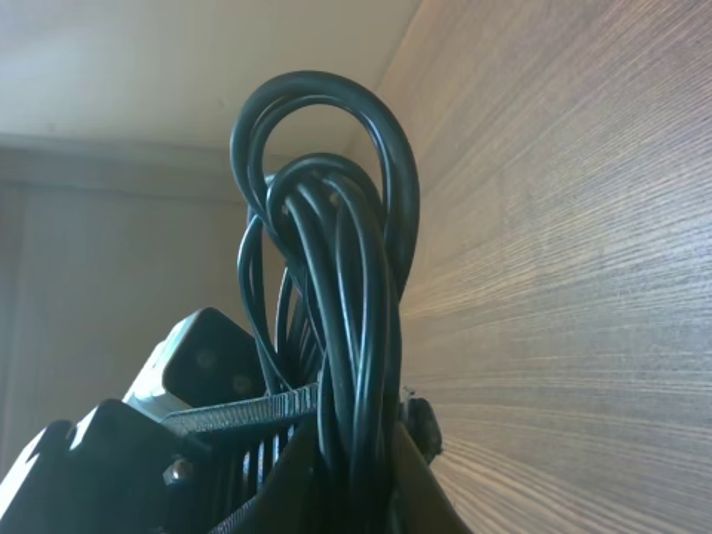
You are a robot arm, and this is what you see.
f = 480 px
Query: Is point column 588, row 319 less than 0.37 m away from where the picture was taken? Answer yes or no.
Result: Yes.
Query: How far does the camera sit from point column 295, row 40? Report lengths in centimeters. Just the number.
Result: 67.0
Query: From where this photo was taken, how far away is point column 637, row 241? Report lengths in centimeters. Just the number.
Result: 25.2
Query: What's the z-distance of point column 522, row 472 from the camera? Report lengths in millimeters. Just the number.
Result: 343
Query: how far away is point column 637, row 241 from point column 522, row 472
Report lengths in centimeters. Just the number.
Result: 18.7
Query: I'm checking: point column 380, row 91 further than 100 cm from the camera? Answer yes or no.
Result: No.
